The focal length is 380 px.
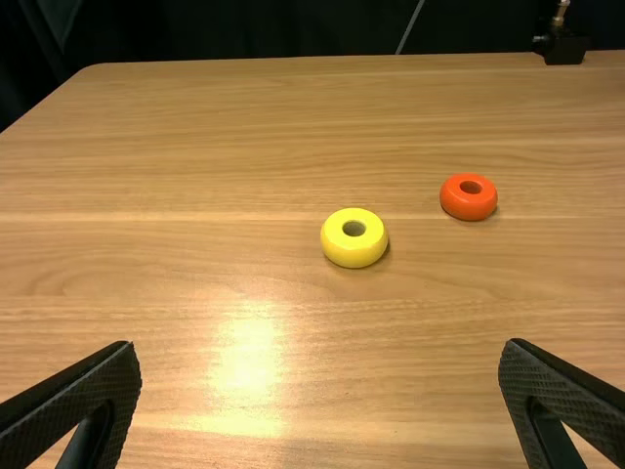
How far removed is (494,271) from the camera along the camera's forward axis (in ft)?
0.866

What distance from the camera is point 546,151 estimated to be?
0.365 meters

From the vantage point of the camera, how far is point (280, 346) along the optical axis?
0.231 meters

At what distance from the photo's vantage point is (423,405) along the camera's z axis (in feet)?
0.663

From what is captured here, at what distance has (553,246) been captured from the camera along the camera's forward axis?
10.94 inches

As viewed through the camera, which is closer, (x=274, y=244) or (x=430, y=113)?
(x=274, y=244)

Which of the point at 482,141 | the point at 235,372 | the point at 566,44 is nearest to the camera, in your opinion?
the point at 235,372

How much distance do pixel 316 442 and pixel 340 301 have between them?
0.087m

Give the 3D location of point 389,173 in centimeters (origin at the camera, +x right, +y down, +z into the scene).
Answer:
(6.7, -5.4, 35.1)

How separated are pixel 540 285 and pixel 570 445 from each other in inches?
8.60

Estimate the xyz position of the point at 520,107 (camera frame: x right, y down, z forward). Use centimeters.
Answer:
(23.2, -14.1, 42.9)

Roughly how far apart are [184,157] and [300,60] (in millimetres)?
274

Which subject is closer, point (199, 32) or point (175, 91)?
point (175, 91)

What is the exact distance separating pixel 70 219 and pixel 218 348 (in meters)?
0.195

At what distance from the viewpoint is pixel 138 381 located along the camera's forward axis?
81 mm

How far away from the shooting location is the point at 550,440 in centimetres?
6.6

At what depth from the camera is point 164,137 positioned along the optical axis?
1.372ft

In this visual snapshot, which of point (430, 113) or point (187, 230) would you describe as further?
point (430, 113)

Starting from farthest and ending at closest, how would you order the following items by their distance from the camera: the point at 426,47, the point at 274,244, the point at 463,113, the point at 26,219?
the point at 426,47
the point at 463,113
the point at 26,219
the point at 274,244

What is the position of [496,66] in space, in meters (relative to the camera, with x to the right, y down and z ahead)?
(0.244, -0.224, 0.512)

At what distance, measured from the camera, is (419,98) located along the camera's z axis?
0.456 metres

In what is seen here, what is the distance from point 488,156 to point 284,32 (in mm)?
501

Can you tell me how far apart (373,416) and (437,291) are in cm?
9.4
